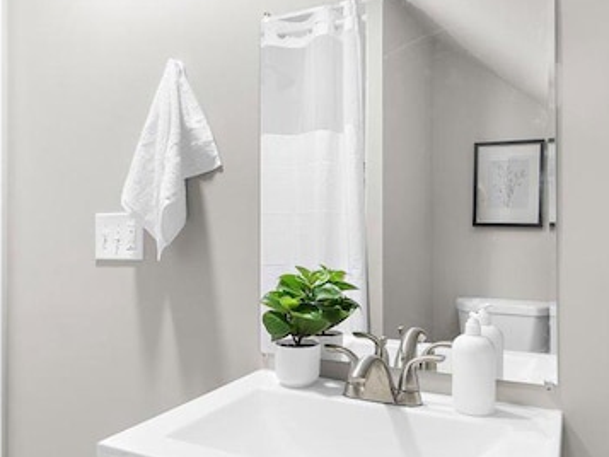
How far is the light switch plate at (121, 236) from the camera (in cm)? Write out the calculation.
Edge pixels: (93, 236), (144, 236)
Real span ≈ 14.2 cm
Span in the image = 144 − 93 = 51 px
Focal length ≈ 570 px
Depth = focal length × real span ÷ span in the image = 570 × 14.2 ÷ 51 = 158.7 cm
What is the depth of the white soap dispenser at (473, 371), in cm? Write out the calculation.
Edge pixels: (470, 313), (475, 416)
Real span ≈ 19.1 cm
Span in the image = √((475 − 470)² + (416 − 313)²) = 103 px
Depth = focal length × real span ÷ span in the image = 570 × 19.1 ÷ 103 = 105.7 cm
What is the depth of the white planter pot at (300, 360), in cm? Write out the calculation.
Edge pixels: (292, 339), (292, 388)
Real span ≈ 10.9 cm
Span in the image = 388 − 339 = 49 px
Depth = focal length × real span ÷ span in the image = 570 × 10.9 ÷ 49 = 126.8 cm
